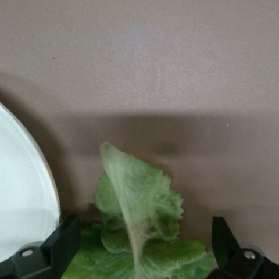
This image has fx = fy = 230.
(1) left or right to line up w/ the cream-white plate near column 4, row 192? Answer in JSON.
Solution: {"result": "left"}
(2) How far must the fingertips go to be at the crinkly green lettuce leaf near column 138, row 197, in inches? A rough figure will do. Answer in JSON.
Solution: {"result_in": 1}
